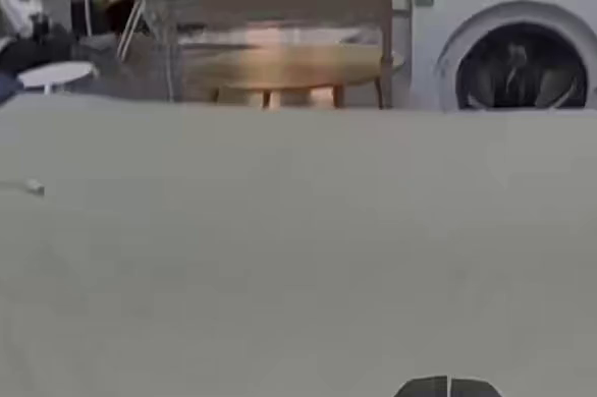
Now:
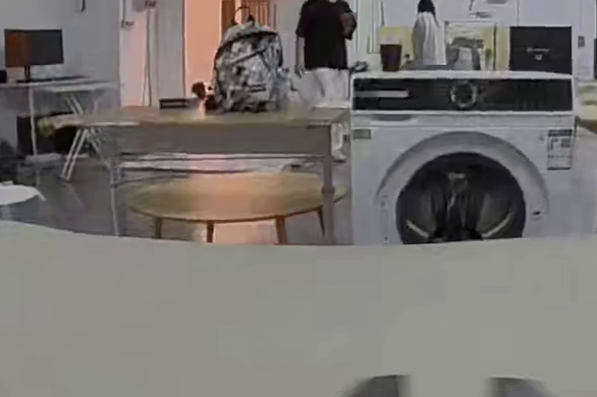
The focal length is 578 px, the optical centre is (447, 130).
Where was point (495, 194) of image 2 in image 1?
[556, 70]
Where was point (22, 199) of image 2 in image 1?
[77, 76]
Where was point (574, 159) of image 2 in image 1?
out of view
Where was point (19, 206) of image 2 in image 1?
[74, 82]
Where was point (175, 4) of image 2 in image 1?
out of view
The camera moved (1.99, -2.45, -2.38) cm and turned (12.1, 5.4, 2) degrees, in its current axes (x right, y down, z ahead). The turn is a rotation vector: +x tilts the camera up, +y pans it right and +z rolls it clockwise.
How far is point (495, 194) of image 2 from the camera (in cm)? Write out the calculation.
Same point in image 1: (556, 70)
Lens distortion: small
Without the rotation = (556, 70) rotated by (-12.1, -5.4, -2) degrees = (500, 190)
Disparity in x = 500 − 495 = 5 px, too small to triangulate
Depth by eye ≈ 157.4 cm
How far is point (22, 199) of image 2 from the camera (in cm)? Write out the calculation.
Same point in image 1: (77, 76)
Lens distortion: too large to triangulate
Depth by eye ≈ 167.3 cm
